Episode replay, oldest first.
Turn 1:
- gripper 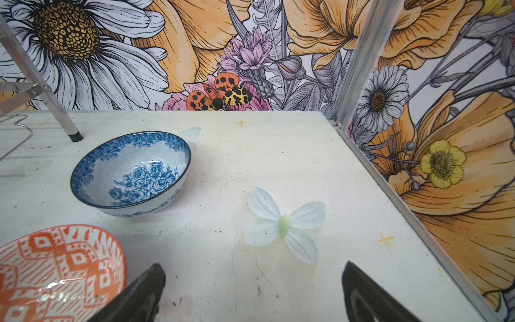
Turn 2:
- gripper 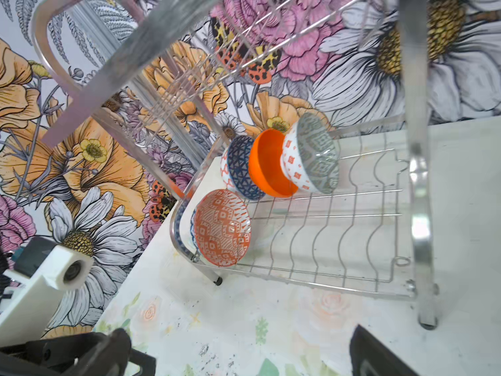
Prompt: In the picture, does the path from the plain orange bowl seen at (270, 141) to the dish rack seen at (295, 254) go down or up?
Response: down

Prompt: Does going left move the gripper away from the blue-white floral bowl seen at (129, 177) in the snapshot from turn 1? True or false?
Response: false

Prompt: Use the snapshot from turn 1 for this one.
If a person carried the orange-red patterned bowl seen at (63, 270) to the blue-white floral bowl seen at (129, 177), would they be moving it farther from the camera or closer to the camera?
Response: farther

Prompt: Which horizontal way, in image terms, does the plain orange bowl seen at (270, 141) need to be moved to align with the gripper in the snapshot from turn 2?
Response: left

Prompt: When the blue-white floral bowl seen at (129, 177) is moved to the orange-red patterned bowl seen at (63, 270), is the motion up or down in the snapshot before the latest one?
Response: down

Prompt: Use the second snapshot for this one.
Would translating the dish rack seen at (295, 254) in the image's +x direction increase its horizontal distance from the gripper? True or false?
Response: true

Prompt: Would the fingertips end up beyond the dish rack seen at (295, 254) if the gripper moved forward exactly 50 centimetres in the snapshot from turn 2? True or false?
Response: true

